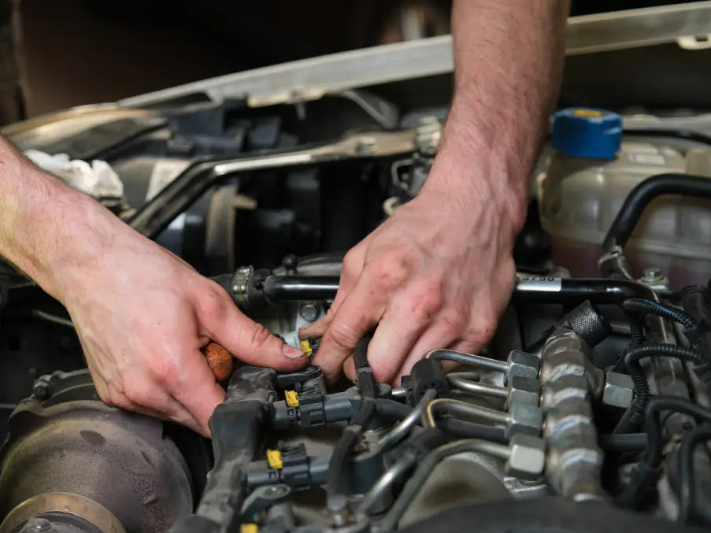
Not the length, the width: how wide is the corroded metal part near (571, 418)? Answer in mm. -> 26
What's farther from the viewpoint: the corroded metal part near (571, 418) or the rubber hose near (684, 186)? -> rubber hose
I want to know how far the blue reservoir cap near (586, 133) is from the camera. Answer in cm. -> 104.4
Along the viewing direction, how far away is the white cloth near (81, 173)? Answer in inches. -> 43.0
